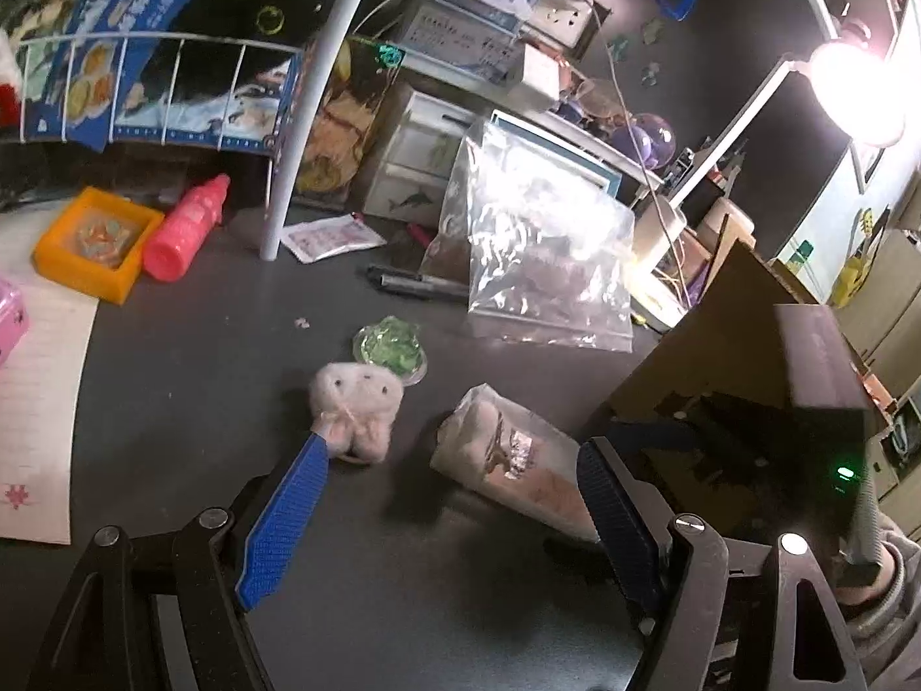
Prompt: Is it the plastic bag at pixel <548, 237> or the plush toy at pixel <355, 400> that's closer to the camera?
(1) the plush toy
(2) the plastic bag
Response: (1)

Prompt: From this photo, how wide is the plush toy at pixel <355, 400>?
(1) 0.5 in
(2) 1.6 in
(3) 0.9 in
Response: (2)

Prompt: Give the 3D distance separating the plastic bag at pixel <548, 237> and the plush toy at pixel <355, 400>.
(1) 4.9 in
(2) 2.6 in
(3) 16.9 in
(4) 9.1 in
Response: (4)

